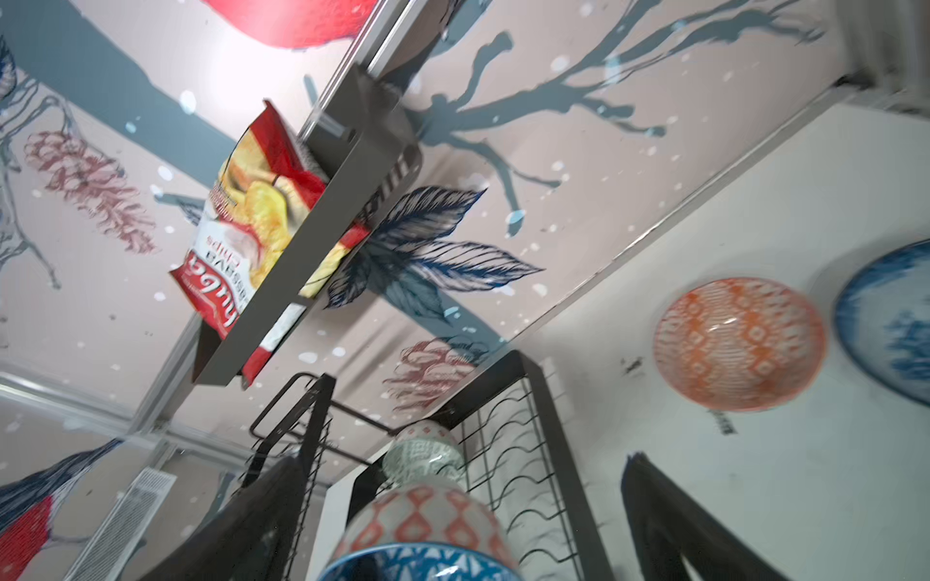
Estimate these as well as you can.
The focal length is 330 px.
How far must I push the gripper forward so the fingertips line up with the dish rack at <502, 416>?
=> 280 mm
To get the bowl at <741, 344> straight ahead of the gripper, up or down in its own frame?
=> down
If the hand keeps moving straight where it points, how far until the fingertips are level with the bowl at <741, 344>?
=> 188 mm
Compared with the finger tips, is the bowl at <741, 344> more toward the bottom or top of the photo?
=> top
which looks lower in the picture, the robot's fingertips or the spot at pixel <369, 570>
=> the spot at pixel <369, 570>
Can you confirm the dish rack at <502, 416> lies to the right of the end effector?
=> yes
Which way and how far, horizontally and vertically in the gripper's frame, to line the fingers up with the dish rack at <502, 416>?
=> right 60 mm, then down 283 mm
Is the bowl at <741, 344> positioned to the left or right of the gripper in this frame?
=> right
